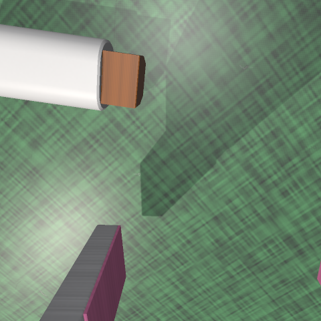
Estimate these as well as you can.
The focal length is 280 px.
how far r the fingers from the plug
78 mm
